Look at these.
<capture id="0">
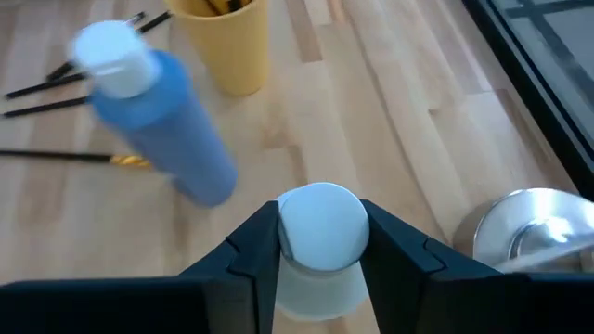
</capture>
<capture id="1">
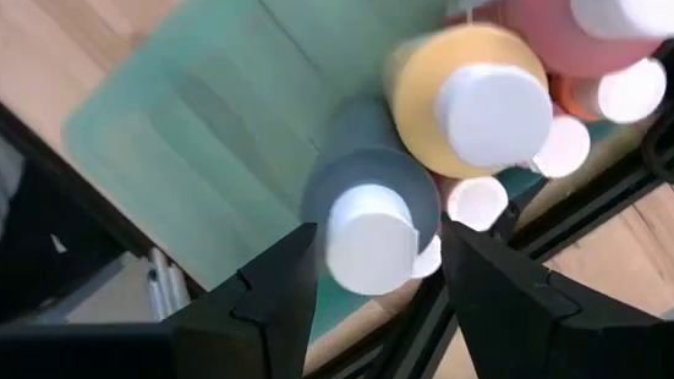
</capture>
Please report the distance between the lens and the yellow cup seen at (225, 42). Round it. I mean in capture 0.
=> Roughly 24 cm from the viewpoint.
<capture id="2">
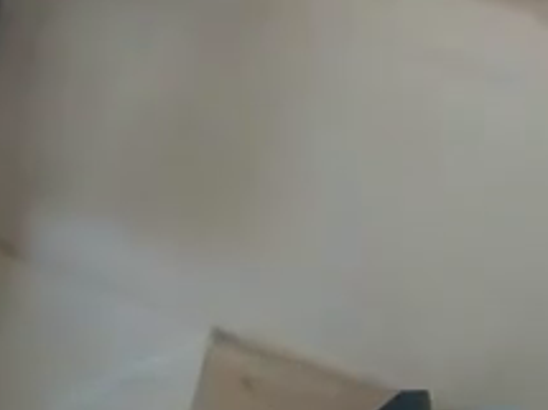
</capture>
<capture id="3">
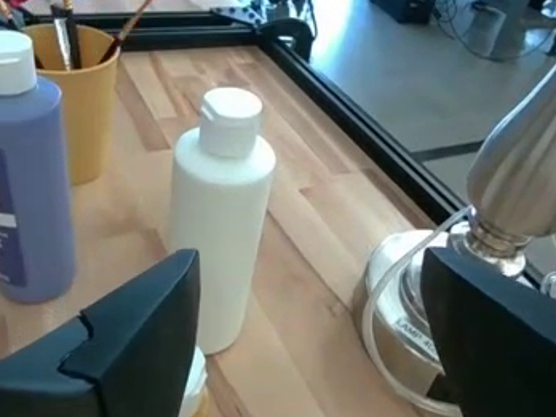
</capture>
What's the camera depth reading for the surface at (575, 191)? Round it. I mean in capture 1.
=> Around 27 cm.
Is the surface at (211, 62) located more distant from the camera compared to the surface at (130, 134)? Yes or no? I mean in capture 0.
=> Yes
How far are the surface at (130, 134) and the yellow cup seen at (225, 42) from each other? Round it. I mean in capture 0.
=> Close to 12 cm.
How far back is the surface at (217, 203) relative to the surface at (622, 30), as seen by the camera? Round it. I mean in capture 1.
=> Roughly 20 cm.
